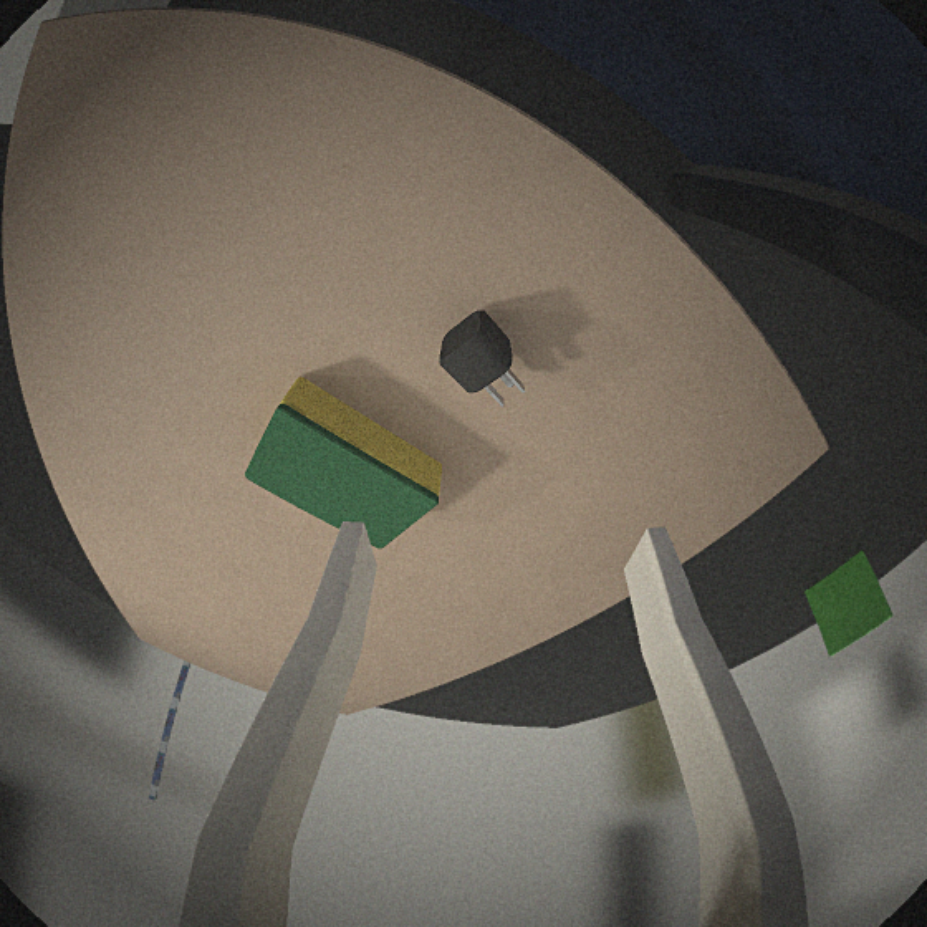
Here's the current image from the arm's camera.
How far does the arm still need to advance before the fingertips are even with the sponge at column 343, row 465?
9.1 cm
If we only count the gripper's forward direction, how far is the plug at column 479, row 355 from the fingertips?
9.1 cm
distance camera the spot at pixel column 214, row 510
30.2 cm
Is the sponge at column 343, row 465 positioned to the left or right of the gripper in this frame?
left
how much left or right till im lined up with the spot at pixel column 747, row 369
right by 16.0 cm
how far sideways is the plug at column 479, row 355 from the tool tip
left by 0.8 cm
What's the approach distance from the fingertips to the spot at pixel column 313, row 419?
9.8 cm
